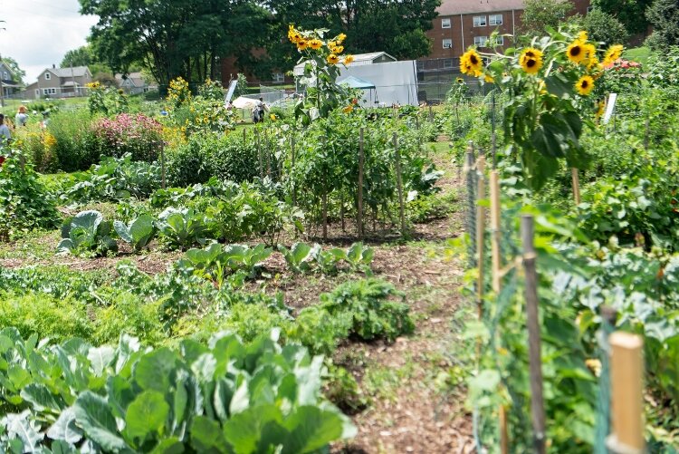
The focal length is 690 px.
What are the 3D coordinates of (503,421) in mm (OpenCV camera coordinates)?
(579, 686, 2416)

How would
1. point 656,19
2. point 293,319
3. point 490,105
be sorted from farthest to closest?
point 656,19, point 490,105, point 293,319

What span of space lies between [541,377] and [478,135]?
31.7ft

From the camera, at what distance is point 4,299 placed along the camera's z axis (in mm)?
5711

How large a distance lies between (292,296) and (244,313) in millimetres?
1120

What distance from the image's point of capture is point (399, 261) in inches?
259

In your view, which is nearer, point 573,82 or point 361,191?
point 573,82

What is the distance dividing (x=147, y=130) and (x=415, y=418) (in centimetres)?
1294

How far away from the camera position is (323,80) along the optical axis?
9.32 m

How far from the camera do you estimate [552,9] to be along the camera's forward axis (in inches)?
1969

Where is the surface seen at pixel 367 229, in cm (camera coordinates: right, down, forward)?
(33, 3, 815)

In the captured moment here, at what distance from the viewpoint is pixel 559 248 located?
3.39 metres

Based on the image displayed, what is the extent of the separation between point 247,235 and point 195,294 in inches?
94.1

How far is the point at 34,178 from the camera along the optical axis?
10.2m

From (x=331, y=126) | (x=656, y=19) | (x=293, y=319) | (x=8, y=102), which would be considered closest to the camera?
(x=293, y=319)

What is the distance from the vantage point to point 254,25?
171ft

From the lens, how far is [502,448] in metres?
2.44

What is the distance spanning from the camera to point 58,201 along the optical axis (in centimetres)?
1150

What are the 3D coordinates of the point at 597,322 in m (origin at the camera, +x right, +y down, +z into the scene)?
(1.16, 0.43, 3.07)

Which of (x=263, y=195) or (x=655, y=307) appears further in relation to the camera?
(x=263, y=195)

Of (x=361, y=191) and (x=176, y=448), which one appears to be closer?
(x=176, y=448)

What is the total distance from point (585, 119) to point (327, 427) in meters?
5.91

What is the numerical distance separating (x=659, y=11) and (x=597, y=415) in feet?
112
